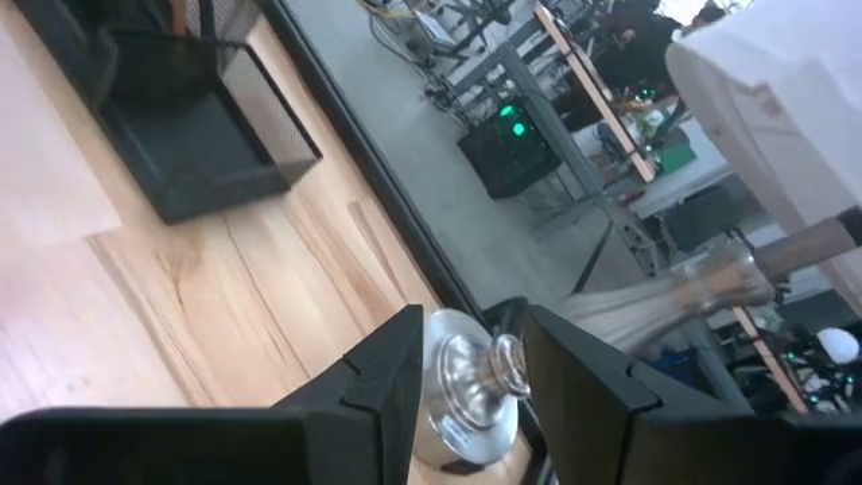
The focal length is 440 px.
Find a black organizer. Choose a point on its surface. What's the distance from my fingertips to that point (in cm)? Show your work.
Where the fingertips would meet: at (474, 319), depth: about 10.9 cm
Black organizer: at (186, 103), depth: about 31.8 cm
Forward = object depth - fingertip depth = 31.8 - 10.9 = 20.9 cm
Right of the fingertips: about -19.1 cm
Down from the fingertips: about -12.2 cm
Straight-line distance = sqrt(forward^2 + right^2 + down^2) = sqrt(20.9^2 + (-19.1)^2 + (-12.2)^2) = 30.8 cm
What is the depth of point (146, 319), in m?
0.231
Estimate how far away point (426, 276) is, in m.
0.434
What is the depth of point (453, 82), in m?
3.123
